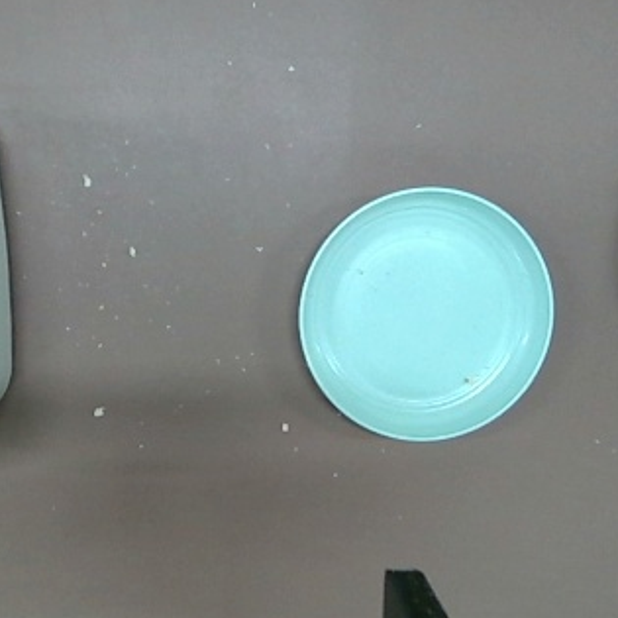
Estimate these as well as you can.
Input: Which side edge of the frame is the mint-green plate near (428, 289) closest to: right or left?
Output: right
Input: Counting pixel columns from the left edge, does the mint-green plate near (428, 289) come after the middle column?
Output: yes
